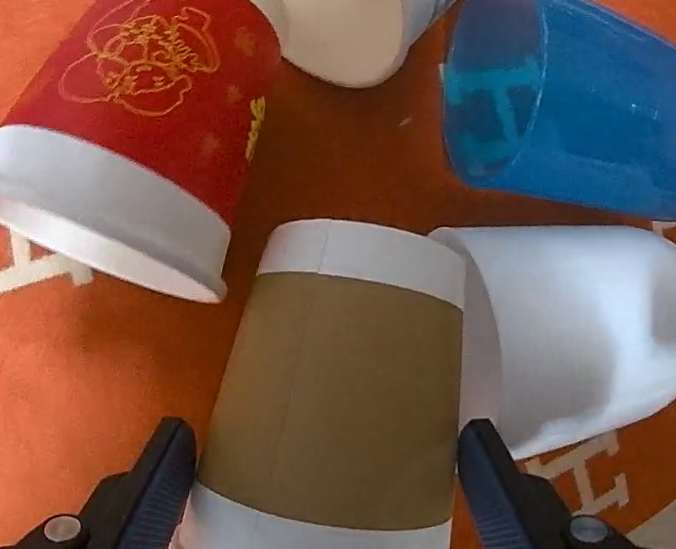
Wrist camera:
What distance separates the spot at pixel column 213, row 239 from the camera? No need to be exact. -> 0.11 m
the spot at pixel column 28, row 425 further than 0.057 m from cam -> yes
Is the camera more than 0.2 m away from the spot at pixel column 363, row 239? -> no
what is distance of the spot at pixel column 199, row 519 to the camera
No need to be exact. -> 0.10 m
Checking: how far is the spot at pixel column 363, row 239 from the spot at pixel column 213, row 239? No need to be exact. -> 0.03 m
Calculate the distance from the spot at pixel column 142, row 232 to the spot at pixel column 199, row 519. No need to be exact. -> 0.06 m
